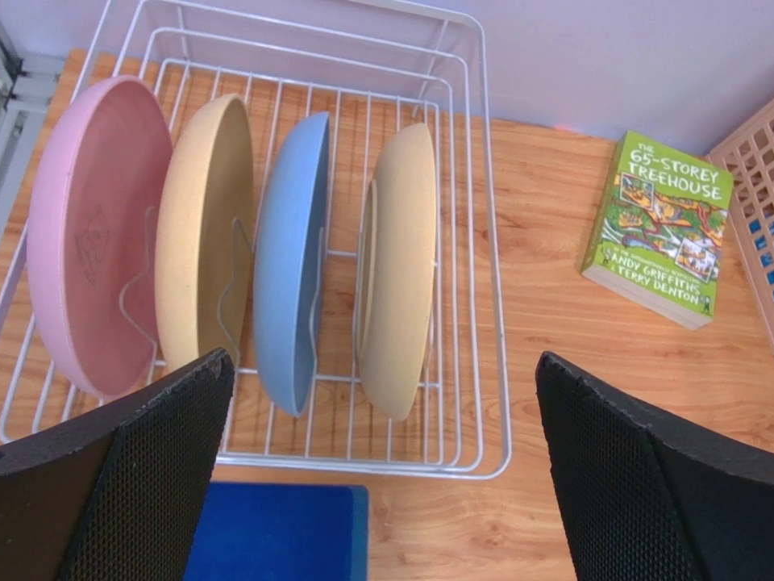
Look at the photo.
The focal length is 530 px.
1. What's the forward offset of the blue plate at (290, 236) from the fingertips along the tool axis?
About 11.5 cm, forward only.
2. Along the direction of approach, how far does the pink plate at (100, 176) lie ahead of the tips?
17.0 cm.
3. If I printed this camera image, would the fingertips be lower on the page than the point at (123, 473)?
No.
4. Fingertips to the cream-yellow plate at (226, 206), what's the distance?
Around 24.9 cm to the cream-yellow plate at (226, 206).
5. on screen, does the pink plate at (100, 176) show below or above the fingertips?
In the shot, the pink plate at (100, 176) is above the fingertips.
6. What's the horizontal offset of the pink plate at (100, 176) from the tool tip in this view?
Looks like 17.1 cm to the left.
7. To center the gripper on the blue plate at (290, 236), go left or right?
The blue plate at (290, 236)? left.
